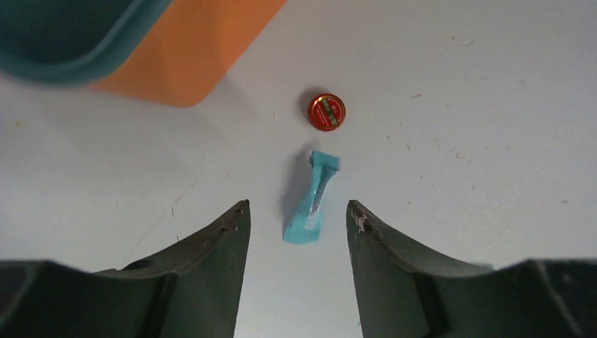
Give the position of the teal packet in the camera frame (x right, y down, z forward), in inches.
[0.1, 1.7, 8.6]
